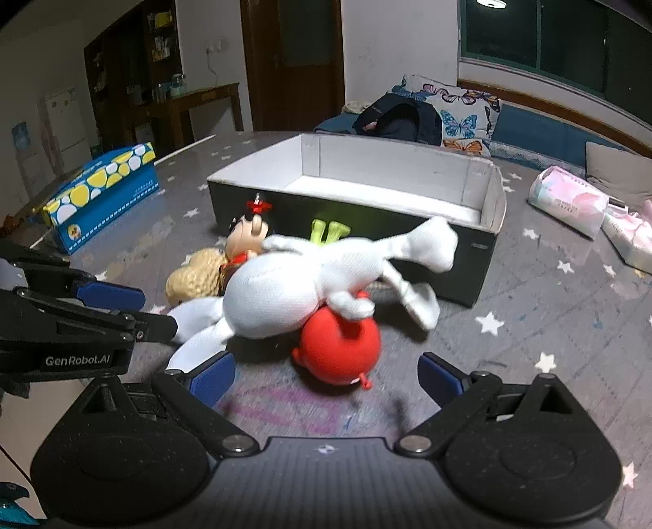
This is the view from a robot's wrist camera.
Input: Work out how far the point at 292,309 is from the camera's viewpoint.
Output: approx. 6.8 inches
Input: What's the z-distance of the point at 249,416 from the camera?
Output: approx. 6.9 inches
Input: From this vantage point, how far off is the point at 181,312?
Output: approx. 8.1 inches
Input: Depth comparison between the point at 536,460 and the point at 417,296: which is farther?
Output: the point at 417,296
Input: What is the distance between the camera and the point at 252,402?
Output: approx. 7.2 inches
Input: Say how far the point at 249,416 is from the point at 252,402.
Output: approx. 0.4 inches
Input: what is distance of the point at 349,519 to the camera
Output: approx. 1.4 inches
